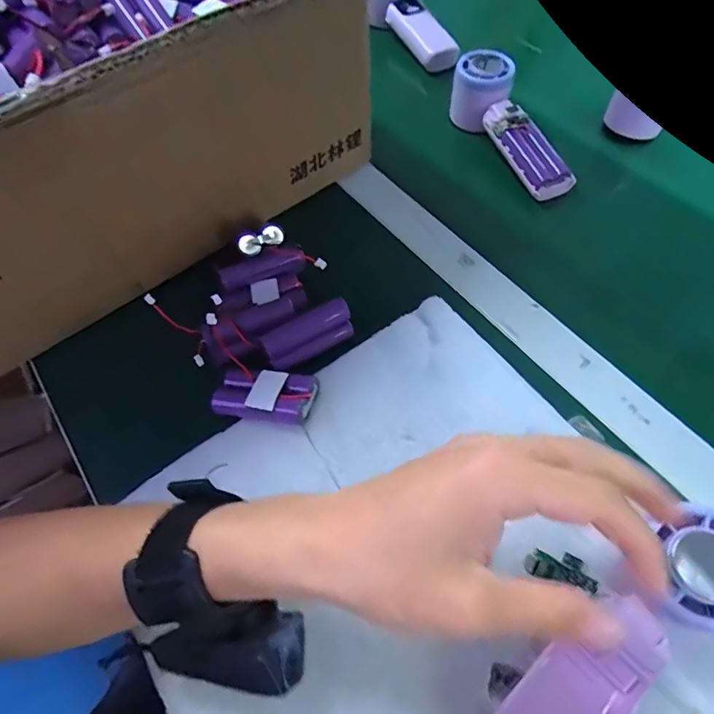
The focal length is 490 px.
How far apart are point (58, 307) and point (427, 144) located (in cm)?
40.9

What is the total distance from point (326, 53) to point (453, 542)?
340mm

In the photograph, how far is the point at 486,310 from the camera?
381 mm

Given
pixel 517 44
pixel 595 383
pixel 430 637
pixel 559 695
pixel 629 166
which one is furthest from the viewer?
pixel 517 44

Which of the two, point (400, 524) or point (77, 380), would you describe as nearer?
point (400, 524)

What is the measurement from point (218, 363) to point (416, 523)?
23.6cm

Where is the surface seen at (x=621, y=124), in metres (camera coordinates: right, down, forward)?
(0.268, -0.236, 0.502)

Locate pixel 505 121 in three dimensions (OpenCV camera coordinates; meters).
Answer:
(0.141, -0.224, 0.470)

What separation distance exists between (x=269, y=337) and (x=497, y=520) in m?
0.214

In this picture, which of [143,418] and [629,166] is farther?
[629,166]

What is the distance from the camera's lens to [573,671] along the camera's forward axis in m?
0.243

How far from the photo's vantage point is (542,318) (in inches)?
15.00

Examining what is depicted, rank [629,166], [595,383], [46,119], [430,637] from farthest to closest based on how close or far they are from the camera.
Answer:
1. [629,166]
2. [595,383]
3. [46,119]
4. [430,637]

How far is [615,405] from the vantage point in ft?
1.128

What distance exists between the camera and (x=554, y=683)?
242mm

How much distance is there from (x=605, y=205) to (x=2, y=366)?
0.602 metres

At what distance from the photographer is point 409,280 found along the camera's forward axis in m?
0.385

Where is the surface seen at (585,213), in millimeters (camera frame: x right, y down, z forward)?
(260, -164, 562)

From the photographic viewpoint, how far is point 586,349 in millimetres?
366

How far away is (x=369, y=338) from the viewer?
14.36 inches

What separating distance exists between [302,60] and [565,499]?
32.6cm

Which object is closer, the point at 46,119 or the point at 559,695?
the point at 559,695

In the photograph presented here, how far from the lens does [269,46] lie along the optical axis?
12.16 inches
